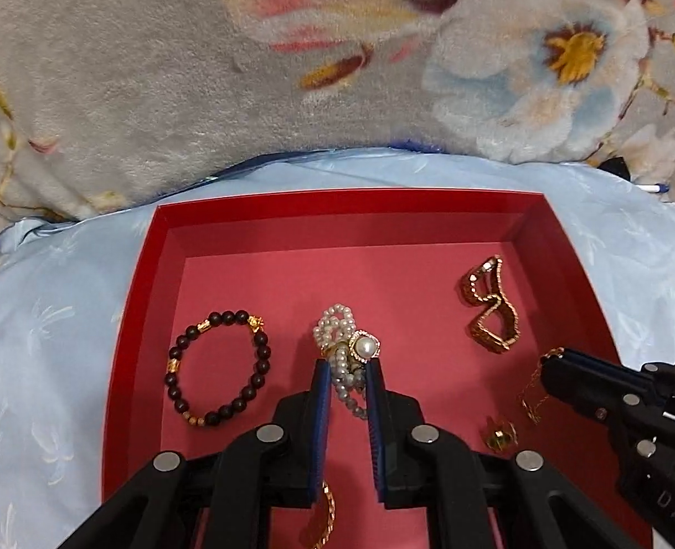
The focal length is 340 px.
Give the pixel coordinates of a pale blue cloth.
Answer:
(31, 319)

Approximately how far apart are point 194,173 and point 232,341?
17.7cm

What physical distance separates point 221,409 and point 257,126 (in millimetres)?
209

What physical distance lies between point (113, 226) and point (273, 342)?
192 millimetres

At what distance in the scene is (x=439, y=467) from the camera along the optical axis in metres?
0.064

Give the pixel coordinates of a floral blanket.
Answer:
(125, 58)

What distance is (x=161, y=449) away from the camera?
145mm

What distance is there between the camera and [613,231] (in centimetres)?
23.4

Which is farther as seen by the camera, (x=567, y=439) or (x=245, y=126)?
(x=245, y=126)

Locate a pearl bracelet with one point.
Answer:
[341,341]

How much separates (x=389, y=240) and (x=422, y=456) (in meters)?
0.161

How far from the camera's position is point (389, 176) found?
0.263 meters

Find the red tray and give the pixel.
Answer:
[170,263]

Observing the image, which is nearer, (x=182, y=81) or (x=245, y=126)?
(x=182, y=81)

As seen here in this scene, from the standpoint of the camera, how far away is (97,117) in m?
0.199

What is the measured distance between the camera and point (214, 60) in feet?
0.624

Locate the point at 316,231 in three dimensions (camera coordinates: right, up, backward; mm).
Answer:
(-13, 26, -206)

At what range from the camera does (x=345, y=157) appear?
0.276 meters

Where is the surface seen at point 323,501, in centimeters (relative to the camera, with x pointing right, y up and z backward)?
(-0.7, -10.7, -13.4)

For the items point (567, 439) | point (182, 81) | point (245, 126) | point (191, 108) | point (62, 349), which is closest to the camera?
point (567, 439)

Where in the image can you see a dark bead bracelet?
(220, 369)

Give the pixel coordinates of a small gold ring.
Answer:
(499, 435)

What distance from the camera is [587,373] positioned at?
0.352ft
